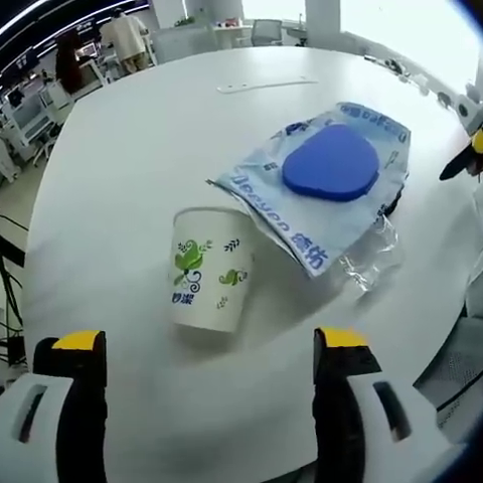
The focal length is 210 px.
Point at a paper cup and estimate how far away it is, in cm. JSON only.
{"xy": [213, 242], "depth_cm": 13.6}
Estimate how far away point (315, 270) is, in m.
0.116
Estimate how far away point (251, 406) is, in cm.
13.1
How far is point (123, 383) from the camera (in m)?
0.151
